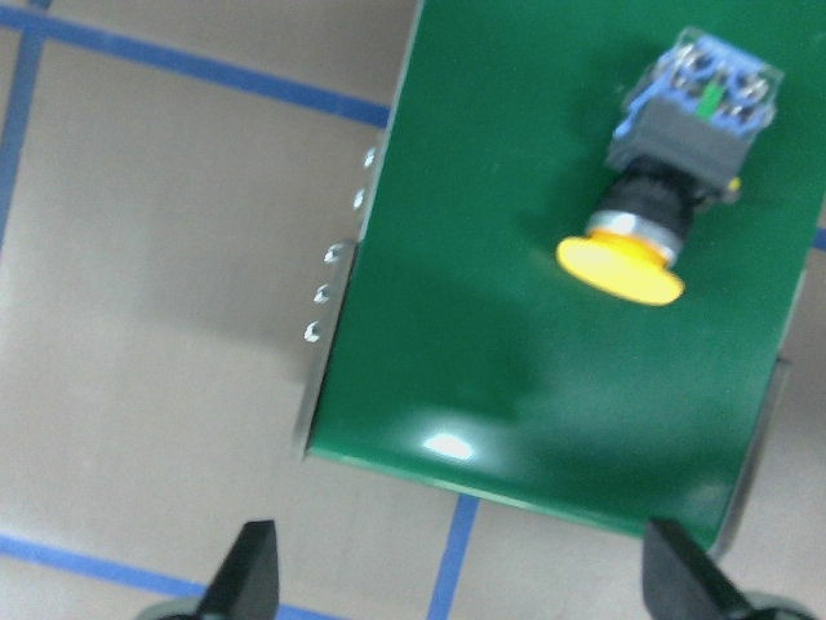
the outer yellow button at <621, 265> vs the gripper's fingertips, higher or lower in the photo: Higher.
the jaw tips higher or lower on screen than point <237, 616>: Higher.
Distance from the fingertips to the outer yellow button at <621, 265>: 10.3 cm.
